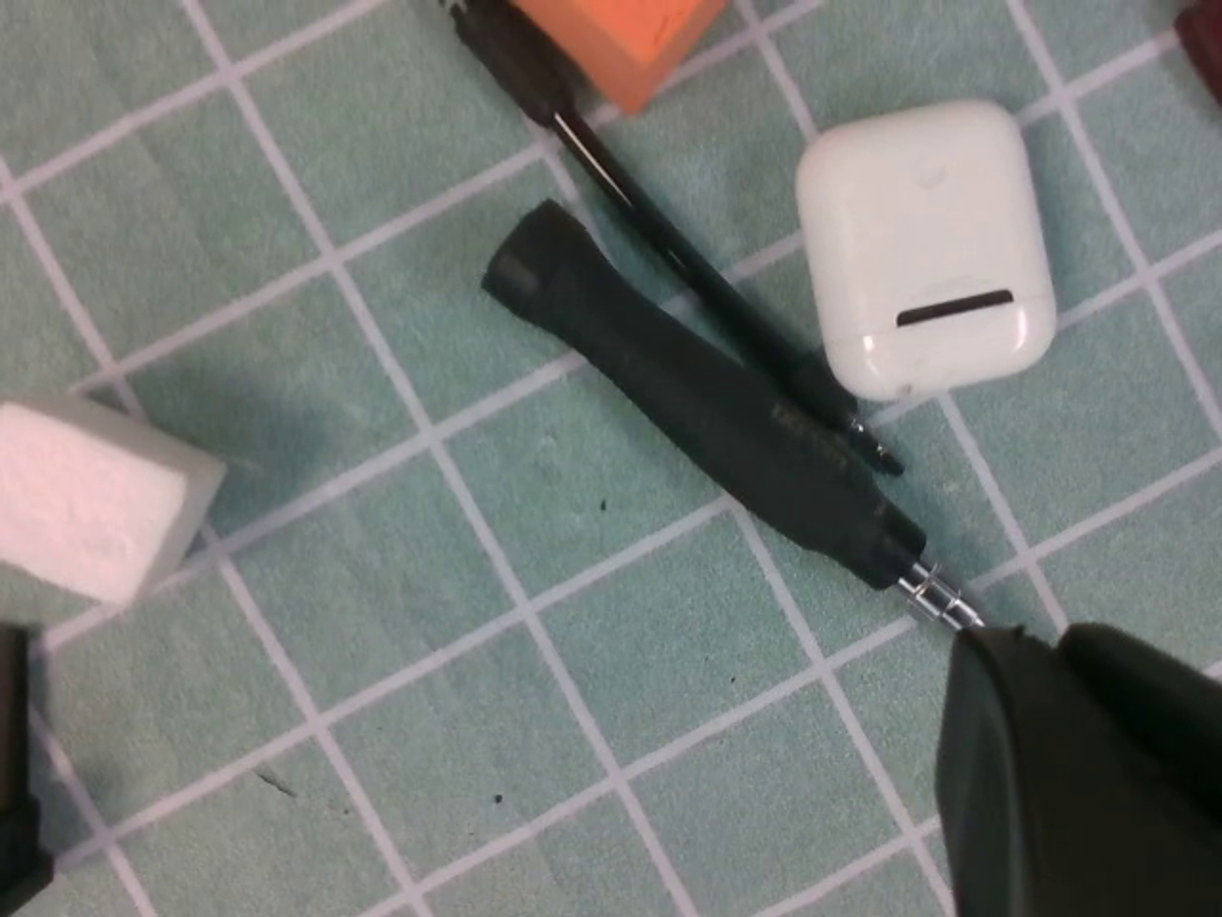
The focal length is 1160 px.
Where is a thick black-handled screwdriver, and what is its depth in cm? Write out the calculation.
Position in the image: (728, 411)
Edges: (709, 474), (780, 389)
Size in pixels = sqrt((780 - 709)**2 + (474 - 389)**2) = 111 px
Actual size ~ 2.1 cm
Distance = focal length * actual size / size in pixels = 1160 * 2.1 / 111 = 21.9 cm
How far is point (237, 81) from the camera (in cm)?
22.9
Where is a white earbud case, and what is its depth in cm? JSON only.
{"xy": [927, 247], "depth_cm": 21.8}
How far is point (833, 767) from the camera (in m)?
0.240
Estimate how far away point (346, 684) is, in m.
0.235
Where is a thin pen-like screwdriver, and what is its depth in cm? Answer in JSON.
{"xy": [669, 247], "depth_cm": 23.0}
